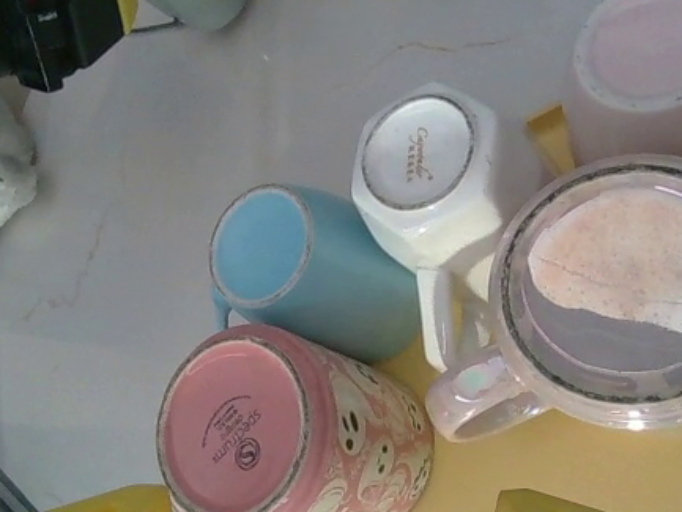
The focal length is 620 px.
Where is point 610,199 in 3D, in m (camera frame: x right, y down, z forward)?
(0.083, -0.017, 0.193)

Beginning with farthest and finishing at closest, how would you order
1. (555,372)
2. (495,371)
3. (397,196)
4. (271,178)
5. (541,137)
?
(271,178)
(541,137)
(397,196)
(495,371)
(555,372)

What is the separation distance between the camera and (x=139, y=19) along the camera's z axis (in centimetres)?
55.8

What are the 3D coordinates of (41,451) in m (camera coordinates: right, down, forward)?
(-0.238, 0.155, 0.474)

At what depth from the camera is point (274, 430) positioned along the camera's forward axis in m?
0.232

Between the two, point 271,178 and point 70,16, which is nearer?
point 70,16

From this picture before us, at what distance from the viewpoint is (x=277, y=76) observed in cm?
45.0

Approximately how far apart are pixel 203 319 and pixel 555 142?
24.9cm

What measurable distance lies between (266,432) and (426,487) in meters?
0.118

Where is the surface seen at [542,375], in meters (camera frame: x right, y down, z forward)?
(0.062, 0.037, 0.188)

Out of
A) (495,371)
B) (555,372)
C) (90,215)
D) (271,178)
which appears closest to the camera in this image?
(555,372)

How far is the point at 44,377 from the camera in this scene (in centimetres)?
49.6

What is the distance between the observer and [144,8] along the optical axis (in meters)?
0.559

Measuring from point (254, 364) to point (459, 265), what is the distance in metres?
0.091

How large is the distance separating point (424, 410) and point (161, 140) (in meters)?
0.310

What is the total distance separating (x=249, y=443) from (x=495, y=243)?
0.123m

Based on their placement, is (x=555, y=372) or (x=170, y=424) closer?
(x=555, y=372)

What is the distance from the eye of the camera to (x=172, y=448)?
0.812 ft

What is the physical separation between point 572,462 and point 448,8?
27.2 centimetres

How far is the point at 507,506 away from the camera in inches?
3.38

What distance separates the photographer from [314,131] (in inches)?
16.46

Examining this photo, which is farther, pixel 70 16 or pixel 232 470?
pixel 70 16

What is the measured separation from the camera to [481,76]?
36.4 cm
